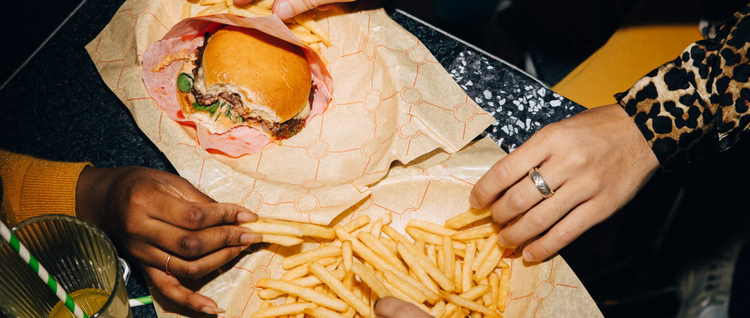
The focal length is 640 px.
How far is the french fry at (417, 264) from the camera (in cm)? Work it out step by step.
Edges: (397, 241), (435, 292)
Actual span ≈ 4.3 cm
Span in pixels = √((435 - 397)² + (292 - 241)²) = 64 px
Distance from the camera = focal length × actual span / span in pixels = 640 × 4.3 / 64 = 43.0 cm
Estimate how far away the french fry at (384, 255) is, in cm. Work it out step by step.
Edges: (358, 232), (407, 272)
Actual span ≈ 4.4 cm
Span in pixels = √((407 - 358)² + (272 - 232)²) = 63 px
Distance from the camera = focal length × actual span / span in pixels = 640 × 4.4 / 63 = 44.7 cm
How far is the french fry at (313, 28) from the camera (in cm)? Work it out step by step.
Edges: (294, 17), (331, 45)
Actual span ≈ 4.1 cm
Span in pixels = √((331 - 294)² + (45 - 17)²) = 46 px
Distance from the camera = focal length × actual span / span in pixels = 640 × 4.1 / 46 = 57.0 cm
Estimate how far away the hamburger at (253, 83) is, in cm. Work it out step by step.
Edges: (176, 85), (313, 85)
Actual span ≈ 11.7 cm
Span in pixels = 313 - 176 = 137 px
Distance from the camera = focal length × actual span / span in pixels = 640 × 11.7 / 137 = 54.7 cm
